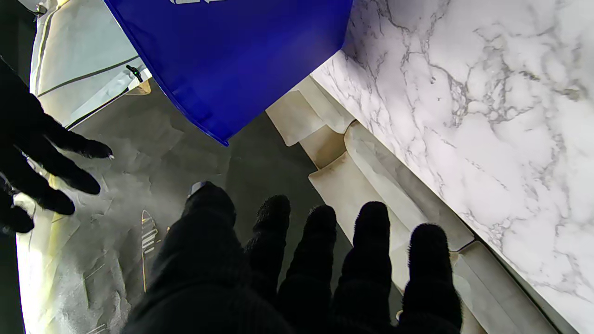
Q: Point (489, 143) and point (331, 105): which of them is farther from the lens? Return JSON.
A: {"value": "point (331, 105)"}
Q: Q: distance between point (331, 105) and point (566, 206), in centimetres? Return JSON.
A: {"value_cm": 64.2}
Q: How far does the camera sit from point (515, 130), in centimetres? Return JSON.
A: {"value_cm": 22.7}
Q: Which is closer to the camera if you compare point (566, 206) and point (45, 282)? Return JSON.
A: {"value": "point (566, 206)"}
